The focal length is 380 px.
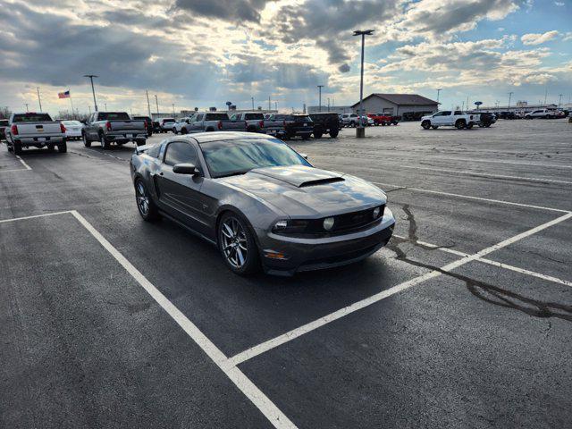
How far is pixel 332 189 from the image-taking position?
14.3 ft

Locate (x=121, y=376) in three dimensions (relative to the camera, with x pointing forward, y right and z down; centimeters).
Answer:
(274, -119, 117)

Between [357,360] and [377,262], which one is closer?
[357,360]

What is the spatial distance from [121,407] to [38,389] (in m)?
0.67

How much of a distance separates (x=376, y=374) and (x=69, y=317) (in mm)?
2811

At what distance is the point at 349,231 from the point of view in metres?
3.97

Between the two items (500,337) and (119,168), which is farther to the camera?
(119,168)

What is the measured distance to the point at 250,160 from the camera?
518 cm

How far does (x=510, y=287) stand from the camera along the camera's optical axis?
156 inches

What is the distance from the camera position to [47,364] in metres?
2.88

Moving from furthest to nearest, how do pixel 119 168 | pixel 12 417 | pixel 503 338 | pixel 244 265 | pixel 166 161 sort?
pixel 119 168, pixel 166 161, pixel 244 265, pixel 503 338, pixel 12 417

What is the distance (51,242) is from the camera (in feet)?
18.8

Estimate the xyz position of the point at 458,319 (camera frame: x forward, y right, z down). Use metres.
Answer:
(3.41, 1.54, 0.94)

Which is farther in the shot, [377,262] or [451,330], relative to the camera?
[377,262]

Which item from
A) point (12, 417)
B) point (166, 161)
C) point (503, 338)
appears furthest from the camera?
point (166, 161)

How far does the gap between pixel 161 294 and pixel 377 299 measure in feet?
7.32

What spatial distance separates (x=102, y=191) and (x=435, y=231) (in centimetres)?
787

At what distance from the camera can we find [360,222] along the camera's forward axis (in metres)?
4.11

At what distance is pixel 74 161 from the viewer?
1609 cm

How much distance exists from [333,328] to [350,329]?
0.15 metres

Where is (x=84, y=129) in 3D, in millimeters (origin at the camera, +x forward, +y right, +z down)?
(24312, -12887, -5458)

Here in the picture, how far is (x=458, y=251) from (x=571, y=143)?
759 inches

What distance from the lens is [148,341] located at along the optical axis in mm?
3160
